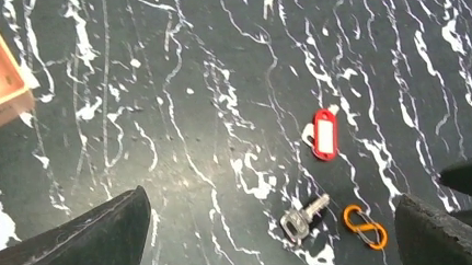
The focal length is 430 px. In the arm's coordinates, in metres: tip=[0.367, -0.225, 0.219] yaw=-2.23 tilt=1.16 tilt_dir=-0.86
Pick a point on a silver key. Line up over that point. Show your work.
Silver key: at (296, 220)
Spot straight below the gripper: (164, 227)
Error right in the picture ≈ 0.111 m
Error up in the picture ≈ 0.009 m
Picture right, in the arm's axes = (cos(yaw), sin(yaw)) = (cos(-2.23), sin(-2.23)) = (-0.612, -0.790)
Picture up, in the arm's axes = (-sin(yaw), cos(yaw)) = (0.790, -0.612)
Move = error right × picture right + error up × picture up = 0.111 × (-0.612, -0.790) + 0.009 × (0.790, -0.612) = (-0.061, -0.093) m
New position = tip + move = (0.367, -0.225) + (-0.061, -0.093) = (0.306, -0.318) m
Distance to move = √((-0.061)² + (-0.093)²) = 0.111 m
Lined up to begin with (within 0.02 m)? 0.111 ≥ 0.02, so no
